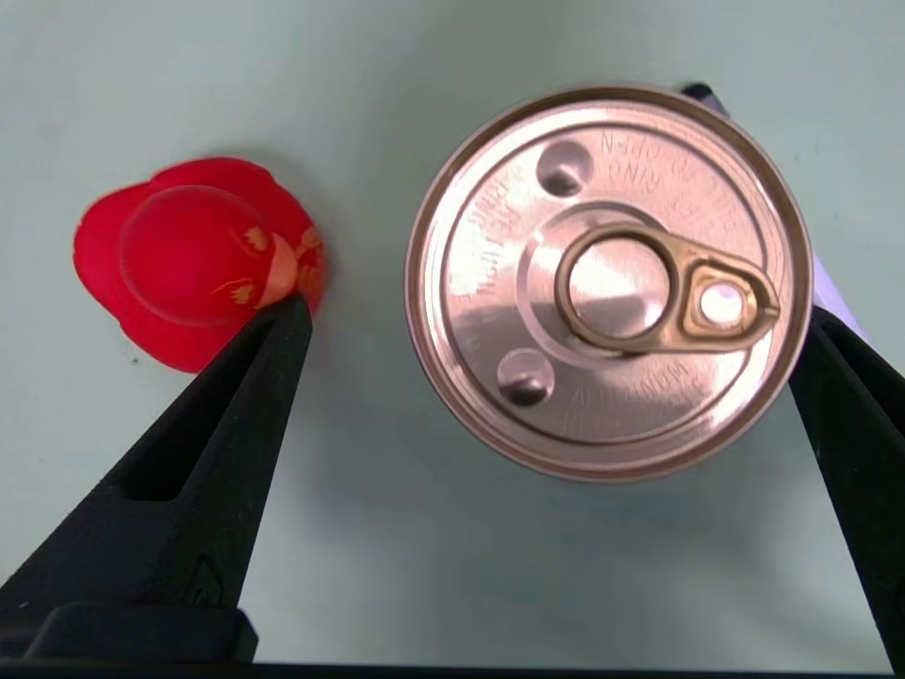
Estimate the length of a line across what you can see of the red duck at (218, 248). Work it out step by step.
Actual span ≈ 4.7 cm
Opposite edges: (105, 308), (301, 205)
Span in pixels = sqrt((301 - 105)^2 + (308 - 205)^2) = 221 px
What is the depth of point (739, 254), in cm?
10.2
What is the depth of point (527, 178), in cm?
10.7
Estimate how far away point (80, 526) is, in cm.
6.8
